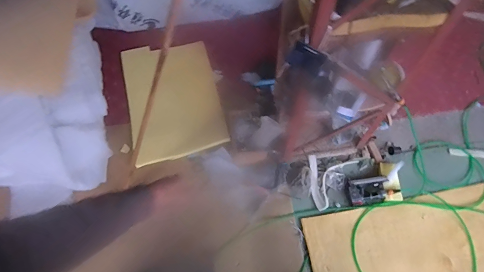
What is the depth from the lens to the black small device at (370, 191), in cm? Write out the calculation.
Edge pixels: (347, 187), (388, 181)
Physical size parallel to the image plane ≈ 20.6 cm
Apparent size = √((388 - 347)² + (187 - 181)²) = 41 px
Focal length ≈ 310 px
Depth = focal length · physical size / apparent size = 310 · 20.6 / 41 = 155.8 cm
